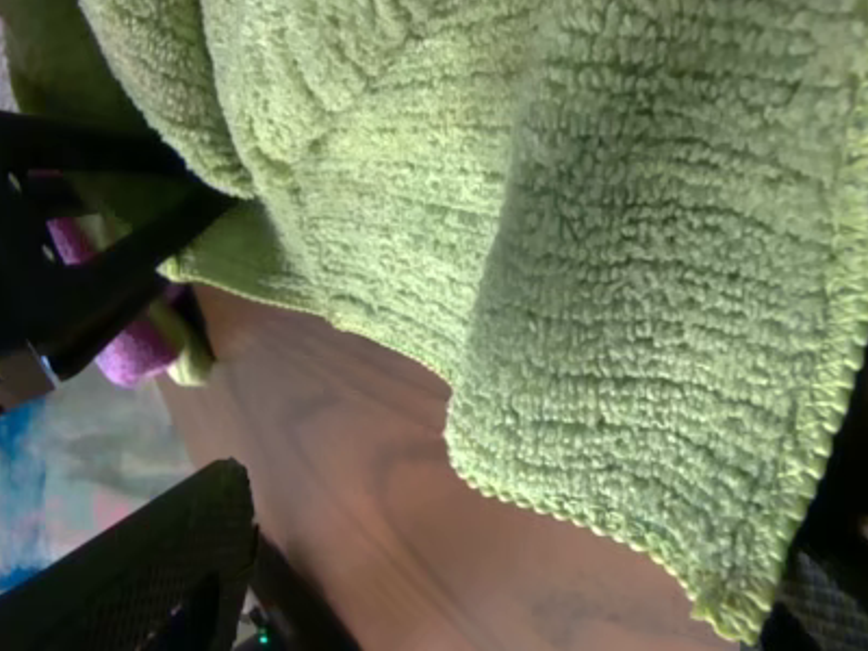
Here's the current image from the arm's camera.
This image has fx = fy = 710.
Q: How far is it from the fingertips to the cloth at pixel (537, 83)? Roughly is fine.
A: Roughly 6 cm.
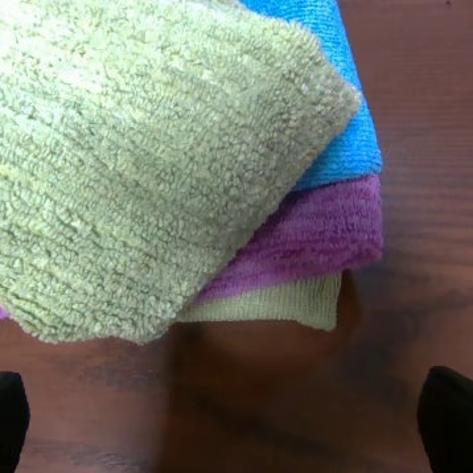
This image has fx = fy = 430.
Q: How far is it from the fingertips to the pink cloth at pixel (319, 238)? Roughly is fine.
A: Roughly 8 cm.
